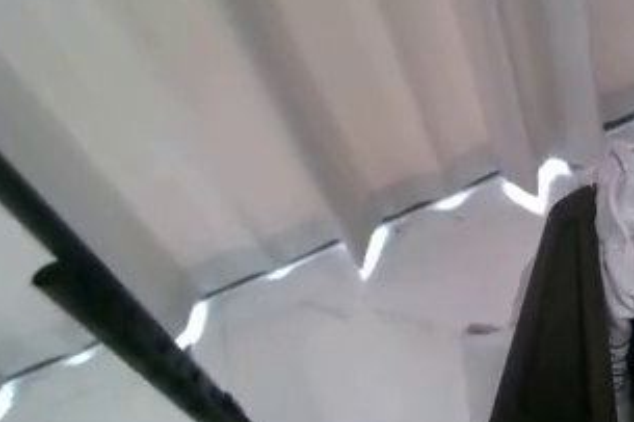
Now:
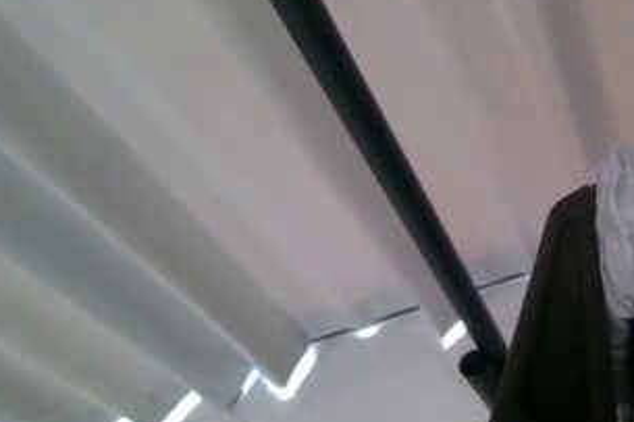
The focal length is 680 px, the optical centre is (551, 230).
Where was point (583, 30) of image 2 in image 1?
[270, 11]
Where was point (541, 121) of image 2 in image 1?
[243, 109]
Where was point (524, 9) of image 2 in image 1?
out of view
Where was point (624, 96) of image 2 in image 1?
[329, 81]
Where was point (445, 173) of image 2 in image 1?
[145, 173]
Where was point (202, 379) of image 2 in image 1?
out of view
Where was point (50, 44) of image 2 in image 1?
out of view
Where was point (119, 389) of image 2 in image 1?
out of view
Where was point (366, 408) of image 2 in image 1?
out of view
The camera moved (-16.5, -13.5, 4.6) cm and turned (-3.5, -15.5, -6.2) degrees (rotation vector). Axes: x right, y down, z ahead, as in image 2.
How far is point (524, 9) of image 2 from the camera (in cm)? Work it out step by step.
Same point in image 1: out of view, so can't triangulate
Estimated depth ~ 106.0 cm
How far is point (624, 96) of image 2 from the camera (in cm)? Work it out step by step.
Same point in image 1: (329, 81)
Lens distortion: small
Corrected for the turn = (329, 81) rotated by (3.5, 15.5, 6.2) degrees = (537, 32)
Shift in x = 537 - 624 = -87 px
Pixels from centre = 537 - 551 = -14 px
Depth = (focal length * move right - pixels from centre * move ahead) / shift = (680 * (-16.5) - (-14) * 4.6) / (-87) = (-11220 - (-64.4)) / (-87) = -11155.6 / (-87) = 128.2 cm
